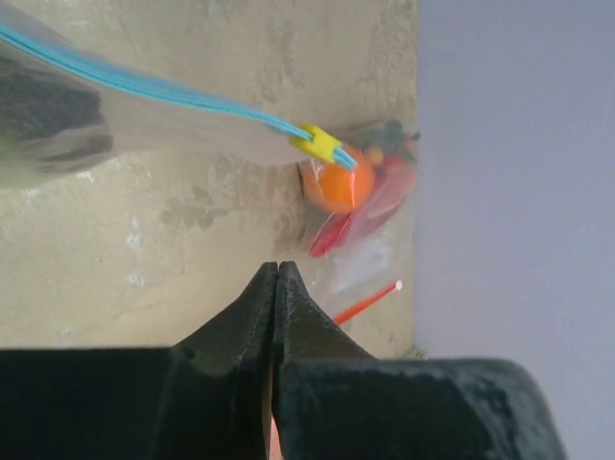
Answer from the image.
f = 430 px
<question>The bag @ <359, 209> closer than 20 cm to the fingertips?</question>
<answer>no</answer>
